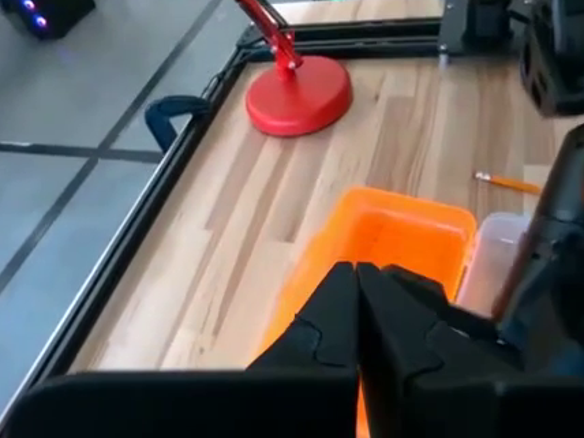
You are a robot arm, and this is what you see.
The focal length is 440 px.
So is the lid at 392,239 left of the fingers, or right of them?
Right

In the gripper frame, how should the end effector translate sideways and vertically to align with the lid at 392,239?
6.1 cm to the right, 12.3 cm down

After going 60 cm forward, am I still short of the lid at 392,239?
No

